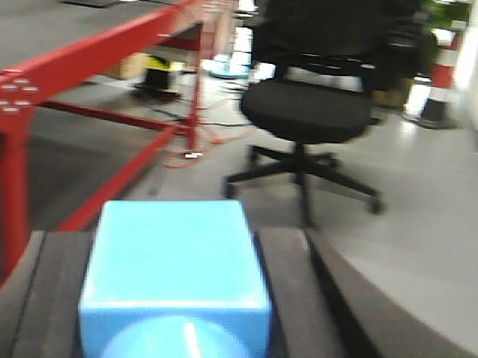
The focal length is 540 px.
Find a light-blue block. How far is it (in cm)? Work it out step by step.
Location: (176, 305)
Opposite edges: (80, 302), (269, 302)
Apparent size = 269 - 80 = 189 px
True size ~ 2.9 cm
Depth = focal length * true size / apparent size = 540 * 2.9 / 189 = 8.3 cm
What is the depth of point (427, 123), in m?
3.075
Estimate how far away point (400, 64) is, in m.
2.037
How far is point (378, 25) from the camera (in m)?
2.077
